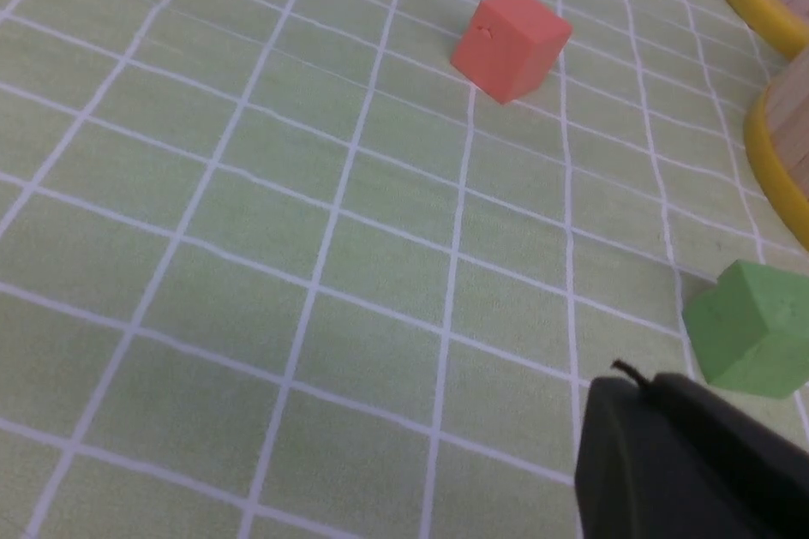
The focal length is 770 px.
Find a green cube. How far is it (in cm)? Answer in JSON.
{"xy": [762, 329], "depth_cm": 27.3}
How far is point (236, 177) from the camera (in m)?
0.283
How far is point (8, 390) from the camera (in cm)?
20.2
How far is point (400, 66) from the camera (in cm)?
37.2
